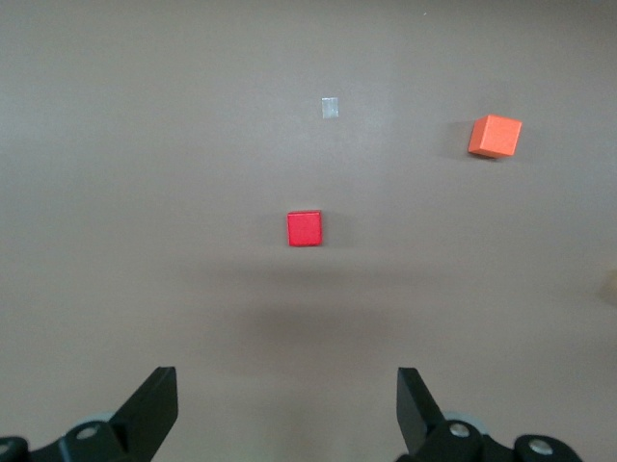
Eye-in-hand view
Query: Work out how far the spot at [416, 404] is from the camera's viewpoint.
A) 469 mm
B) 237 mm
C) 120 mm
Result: C
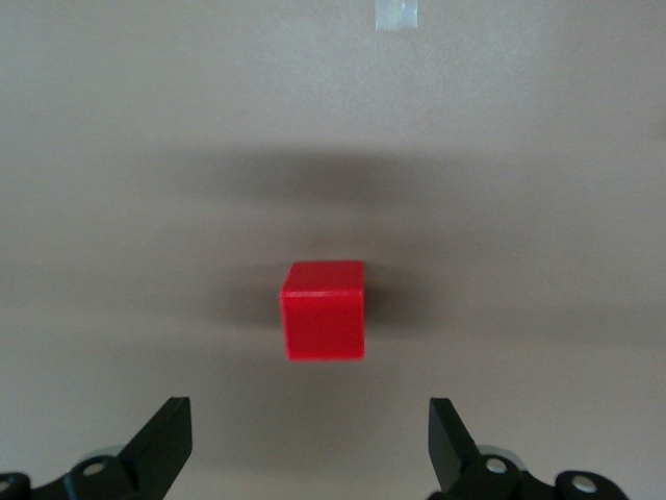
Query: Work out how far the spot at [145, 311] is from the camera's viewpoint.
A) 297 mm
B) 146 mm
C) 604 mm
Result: A
